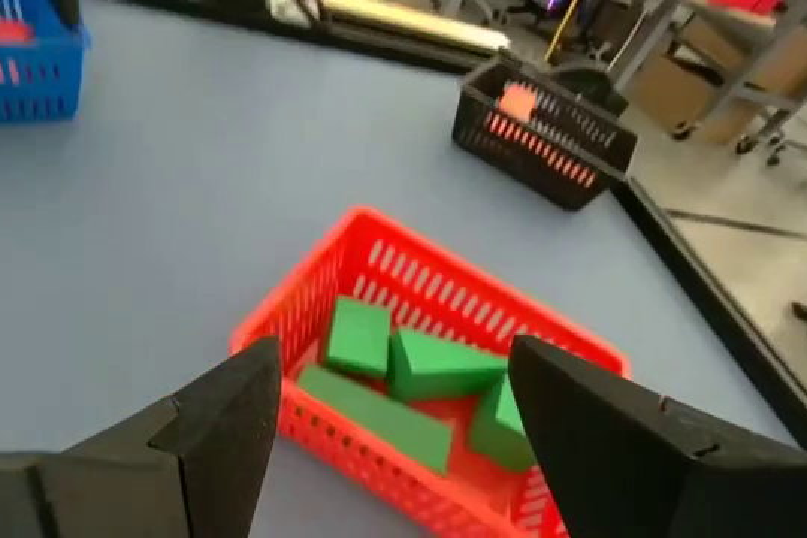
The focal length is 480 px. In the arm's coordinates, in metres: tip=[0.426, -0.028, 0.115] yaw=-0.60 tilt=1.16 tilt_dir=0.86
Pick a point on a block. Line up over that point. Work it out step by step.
Block: pixel (411, 431)
Going straight down, the gripper lands at: (296, 527)
Offset right in the image ≈ 0.046 m
Offset up in the image ≈ 0.039 m
Image right, in the arm's axes = (cos(yaw), sin(yaw)) = (cos(-0.60), sin(-0.60)) = (0.825, -0.565)
Image up, in the arm's axes = (-sin(yaw), cos(yaw)) = (0.565, 0.825)
Move = offset right × image right + offset up × image up = 0.046 × (0.825, -0.565) + 0.039 × (0.565, 0.825) = (0.060, 0.006) m
Goal = tip + move = (0.426, -0.028) + (0.060, 0.006) = (0.486, -0.022) m
Distance to move = √(0.060² + 0.006²) = 0.060 m
Lined up to begin with (within 0.02 m)? 0.060 ≥ 0.02, so no
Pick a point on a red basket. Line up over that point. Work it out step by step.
Red basket: pixel (371, 262)
Going straight down, the gripper lands at: (296, 527)
Offset right in the image ≈ 0.025 m
Offset up in the image ≈ 0.123 m
Image right, in the arm's axes = (cos(yaw), sin(yaw)) = (cos(-0.60), sin(-0.60)) = (0.825, -0.565)
Image up, in the arm's axes = (-sin(yaw), cos(yaw)) = (0.565, 0.825)
Move = offset right × image right + offset up × image up = 0.025 × (0.825, -0.565) + 0.123 × (0.565, 0.825) = (0.090, 0.087) m
Goal = tip + move = (0.426, -0.028) + (0.090, 0.087) = (0.516, 0.059) m
Distance to move = √(0.090² + 0.087²) = 0.125 m
Lined up to begin with (within 0.02 m)? 0.125 ≥ 0.02, so no
